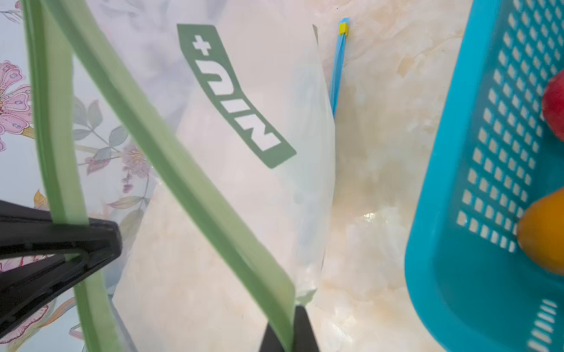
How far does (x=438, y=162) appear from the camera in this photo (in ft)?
0.446

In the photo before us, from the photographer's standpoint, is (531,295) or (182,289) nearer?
(531,295)

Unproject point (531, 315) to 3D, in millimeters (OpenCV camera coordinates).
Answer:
(122, 63, 137)

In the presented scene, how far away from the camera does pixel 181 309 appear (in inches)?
16.72

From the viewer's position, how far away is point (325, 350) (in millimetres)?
262

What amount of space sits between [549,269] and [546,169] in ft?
0.207

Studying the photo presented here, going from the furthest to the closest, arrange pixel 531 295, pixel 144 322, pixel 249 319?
pixel 144 322
pixel 249 319
pixel 531 295

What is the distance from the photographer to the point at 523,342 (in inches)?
4.35

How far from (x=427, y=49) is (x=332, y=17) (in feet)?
0.503

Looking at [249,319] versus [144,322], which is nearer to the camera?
[249,319]

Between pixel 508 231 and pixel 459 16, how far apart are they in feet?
0.629

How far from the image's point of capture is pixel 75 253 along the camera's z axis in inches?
5.18

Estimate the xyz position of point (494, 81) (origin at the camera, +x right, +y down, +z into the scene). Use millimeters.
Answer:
(110, -46, 142)

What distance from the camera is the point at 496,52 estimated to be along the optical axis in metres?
0.139

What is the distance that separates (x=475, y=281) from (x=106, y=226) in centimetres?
18.1

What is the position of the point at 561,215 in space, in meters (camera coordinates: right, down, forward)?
(0.141, 0.019, 0.140)

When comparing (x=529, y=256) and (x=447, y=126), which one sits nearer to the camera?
(x=447, y=126)

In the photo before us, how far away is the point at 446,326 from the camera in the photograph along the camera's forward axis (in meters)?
0.118

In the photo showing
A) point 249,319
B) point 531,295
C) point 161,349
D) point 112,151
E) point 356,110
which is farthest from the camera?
point 112,151

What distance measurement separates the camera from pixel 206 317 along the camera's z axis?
38.5 centimetres

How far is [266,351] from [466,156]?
4.78 inches

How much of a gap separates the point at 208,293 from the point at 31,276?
0.276 meters

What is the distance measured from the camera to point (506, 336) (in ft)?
0.370
